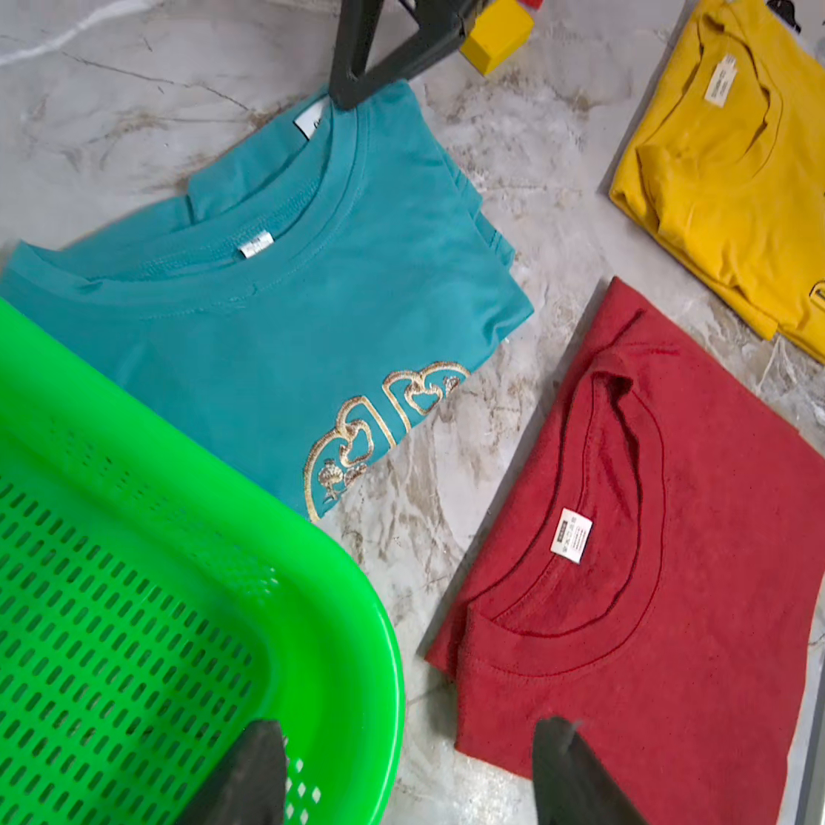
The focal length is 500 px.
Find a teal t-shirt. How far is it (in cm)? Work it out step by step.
Position in the image: (292, 304)
Edges: (191, 177), (421, 421)
Apparent size = sqrt((421 - 191)^2 + (421 - 177)^2) = 335 px
True size: about 17.9 cm
Depth = focal length * true size / apparent size = 500 * 17.9 / 335 = 26.7 cm
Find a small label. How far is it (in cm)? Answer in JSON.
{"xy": [574, 529], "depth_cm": 29.0}
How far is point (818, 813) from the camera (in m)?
0.315
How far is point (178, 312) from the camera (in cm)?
25.4
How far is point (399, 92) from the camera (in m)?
0.311
